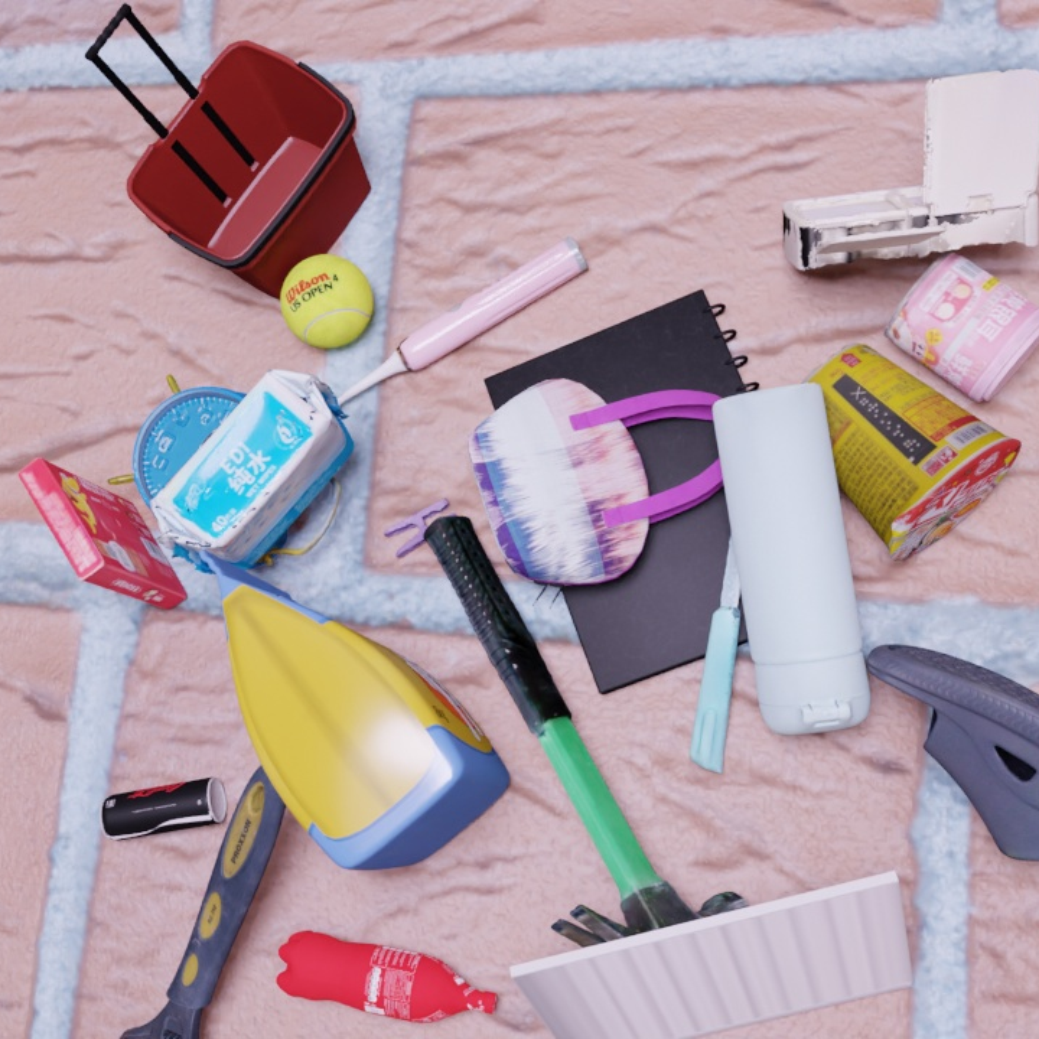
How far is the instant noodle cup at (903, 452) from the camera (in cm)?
81.6
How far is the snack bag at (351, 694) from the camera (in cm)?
82.4
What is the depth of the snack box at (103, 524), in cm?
89.8
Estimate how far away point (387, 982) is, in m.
0.817
